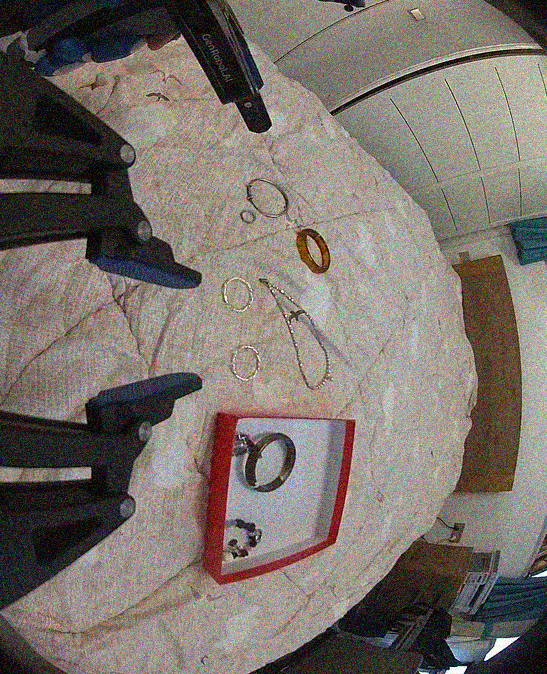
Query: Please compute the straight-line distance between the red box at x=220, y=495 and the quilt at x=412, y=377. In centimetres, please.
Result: 65.4 centimetres.
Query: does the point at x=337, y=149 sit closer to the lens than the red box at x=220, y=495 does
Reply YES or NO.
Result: NO.
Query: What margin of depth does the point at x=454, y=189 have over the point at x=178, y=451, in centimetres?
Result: 93.4 centimetres.
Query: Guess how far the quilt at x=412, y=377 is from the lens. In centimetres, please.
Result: 69.0 centimetres.
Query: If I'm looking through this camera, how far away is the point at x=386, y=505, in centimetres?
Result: 54.2 centimetres.
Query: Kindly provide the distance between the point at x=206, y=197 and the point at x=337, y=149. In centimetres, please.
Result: 47.4 centimetres.
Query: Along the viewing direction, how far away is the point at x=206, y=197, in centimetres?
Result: 28.6 centimetres.
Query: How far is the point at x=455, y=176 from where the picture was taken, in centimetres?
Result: 104.3 centimetres.
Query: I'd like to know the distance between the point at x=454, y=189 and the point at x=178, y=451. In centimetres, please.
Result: 181.5 centimetres.
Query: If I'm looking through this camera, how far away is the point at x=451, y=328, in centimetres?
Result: 111.0 centimetres.
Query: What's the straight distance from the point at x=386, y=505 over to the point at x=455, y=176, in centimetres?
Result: 162.4 centimetres.
